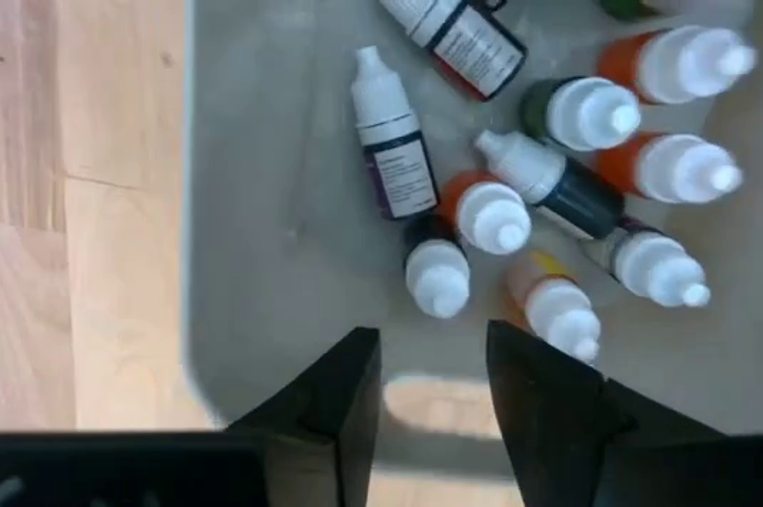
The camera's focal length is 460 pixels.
<question>Is the white-capped bottle located at <639, 255> less wide than 0.03 meters?
A. Yes
B. No</question>
<answer>A</answer>
<question>For a robot that picked up the small bottle located at <395, 154>, which way would it carry it to reach the white-capped bottle located at <639, 255>, left or right in the frame?
A. left
B. right</question>
<answer>B</answer>
<question>To put the small bottle located at <395, 154> where the tiny bottle located at <561, 187> is, should it go right or left in the photo?
A. right
B. left</question>
<answer>A</answer>
